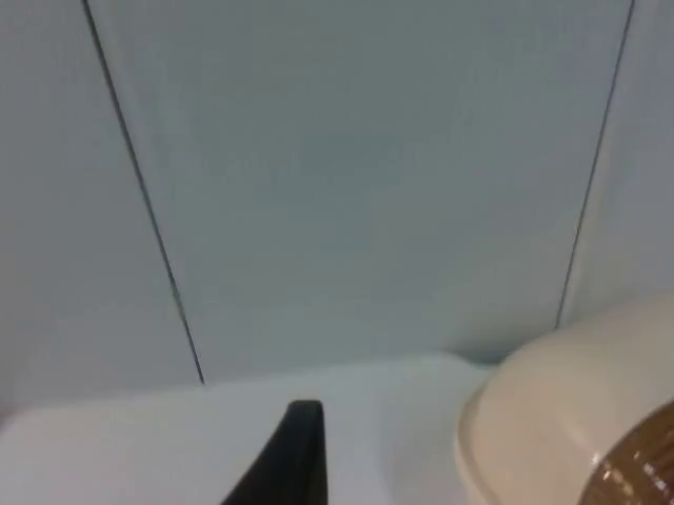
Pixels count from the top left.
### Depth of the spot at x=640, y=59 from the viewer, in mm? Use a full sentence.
From the lens, the spot at x=640, y=59 is about 523 millimetres away.

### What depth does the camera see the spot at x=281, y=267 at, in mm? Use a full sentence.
The z-distance from the camera to the spot at x=281, y=267 is 618 millimetres.

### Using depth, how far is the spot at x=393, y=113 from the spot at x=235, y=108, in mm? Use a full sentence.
In the real scene, the spot at x=393, y=113 and the spot at x=235, y=108 are separated by 127 millimetres, point to point.

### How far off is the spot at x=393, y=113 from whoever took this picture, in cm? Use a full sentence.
From where the picture was taken, the spot at x=393, y=113 is about 52.7 centimetres away.

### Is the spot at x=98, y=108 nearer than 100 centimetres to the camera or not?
Yes.

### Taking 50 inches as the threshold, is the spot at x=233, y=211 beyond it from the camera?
No.

